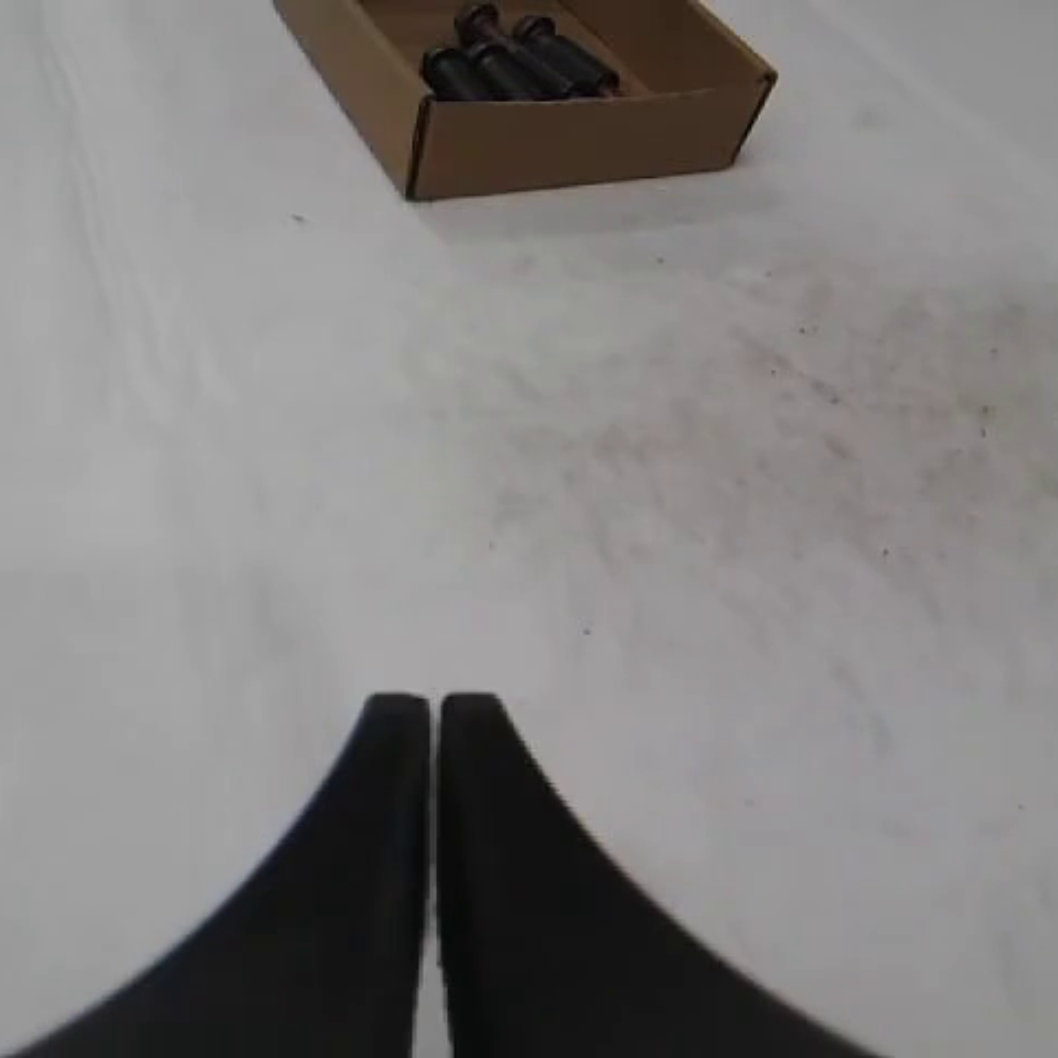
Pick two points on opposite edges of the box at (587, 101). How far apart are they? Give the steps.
Actual size ~ 16.4 cm
Edges: (338, 101), (765, 101)
Apparent size = 765 - 338 = 427 px
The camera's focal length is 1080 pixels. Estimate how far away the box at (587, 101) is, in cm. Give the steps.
Depth = focal length * actual size / apparent size = 1080 * 16.4 / 427 = 41.5 cm
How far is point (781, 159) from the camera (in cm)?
46.1
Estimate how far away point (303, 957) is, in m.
0.069
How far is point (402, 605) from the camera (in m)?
0.264
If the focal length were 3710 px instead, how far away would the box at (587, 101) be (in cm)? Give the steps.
Depth = focal length * actual size / apparent size = 3710 * 16.4 / 427 = 142.5 cm
